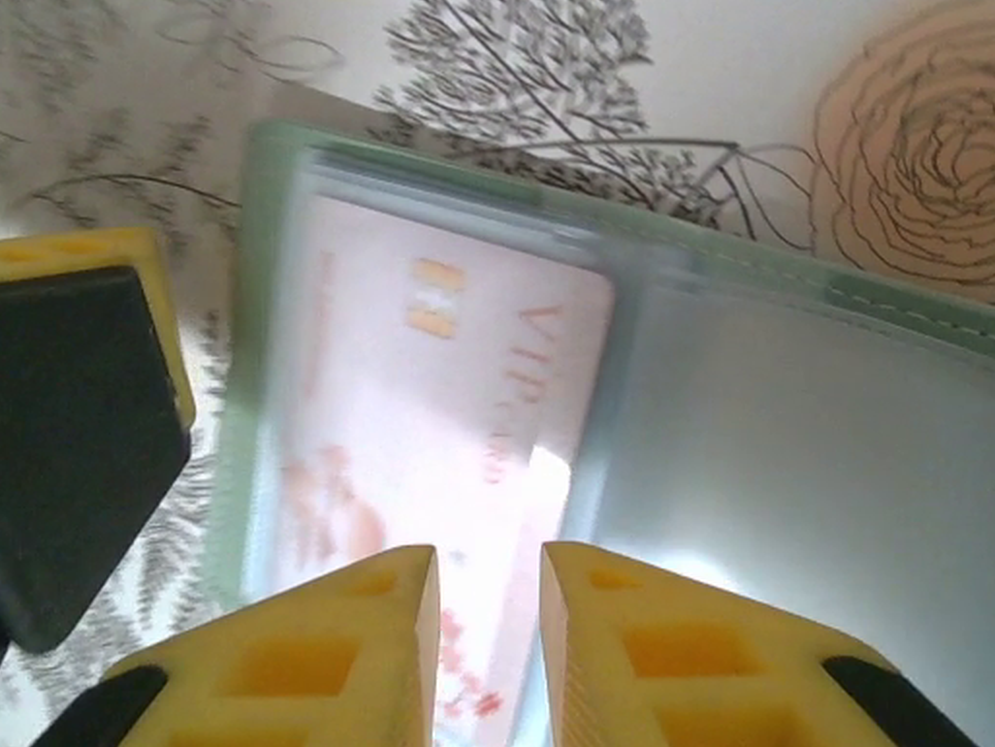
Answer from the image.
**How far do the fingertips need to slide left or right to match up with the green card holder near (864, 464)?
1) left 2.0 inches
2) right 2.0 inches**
2

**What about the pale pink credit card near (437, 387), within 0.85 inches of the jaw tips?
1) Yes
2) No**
2

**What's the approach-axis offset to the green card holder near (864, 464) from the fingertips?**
0.5 inches

